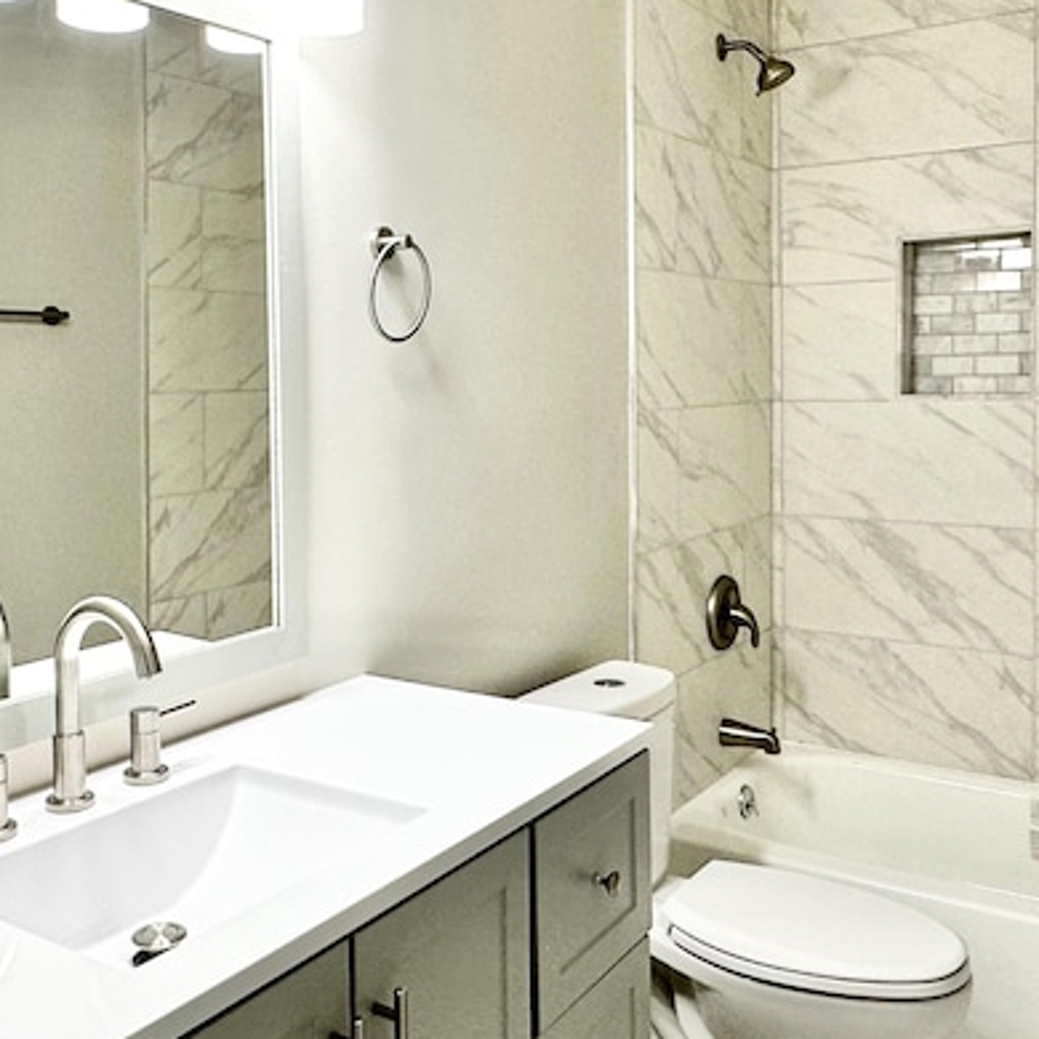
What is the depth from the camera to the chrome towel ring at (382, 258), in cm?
180.0
